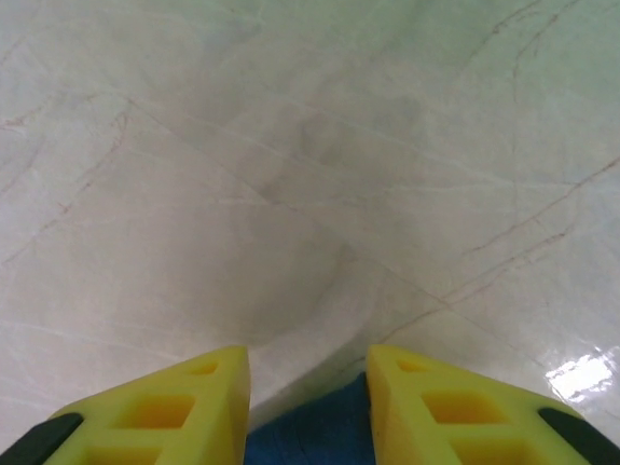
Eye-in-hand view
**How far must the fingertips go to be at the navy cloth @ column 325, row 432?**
0.018m

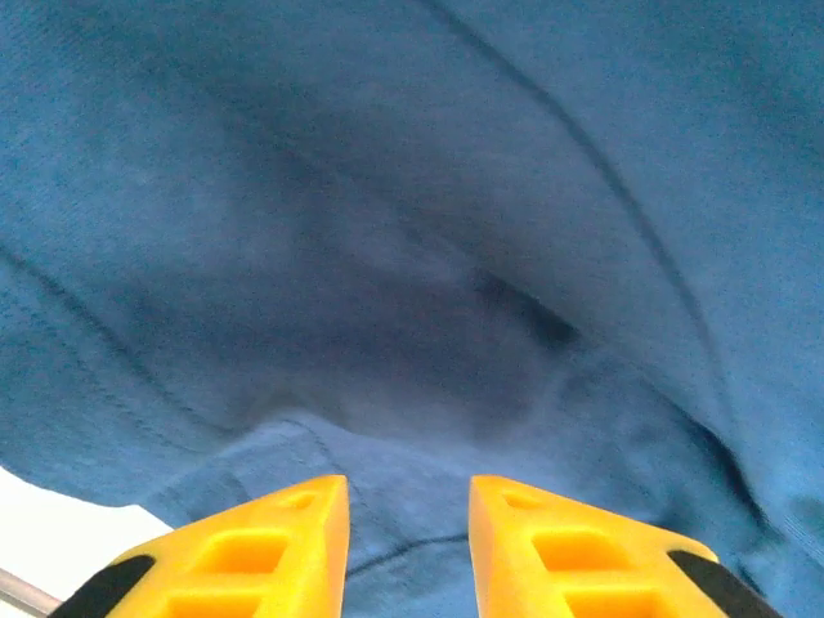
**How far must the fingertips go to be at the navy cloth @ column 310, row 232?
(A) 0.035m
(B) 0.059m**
B

